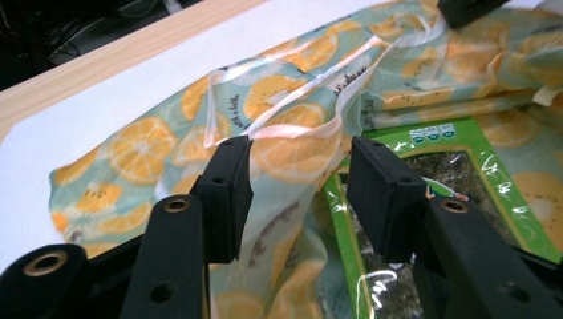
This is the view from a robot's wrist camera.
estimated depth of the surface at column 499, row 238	0.062 meters
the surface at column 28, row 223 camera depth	0.208 meters
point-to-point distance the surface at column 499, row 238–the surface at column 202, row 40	0.298 meters
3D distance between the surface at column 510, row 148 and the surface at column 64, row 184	0.308 meters
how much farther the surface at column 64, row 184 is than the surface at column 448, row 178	0.035 meters
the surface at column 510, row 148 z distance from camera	0.186 meters
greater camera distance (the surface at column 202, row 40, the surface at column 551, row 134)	The surface at column 202, row 40
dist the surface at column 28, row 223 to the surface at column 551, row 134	0.365 meters
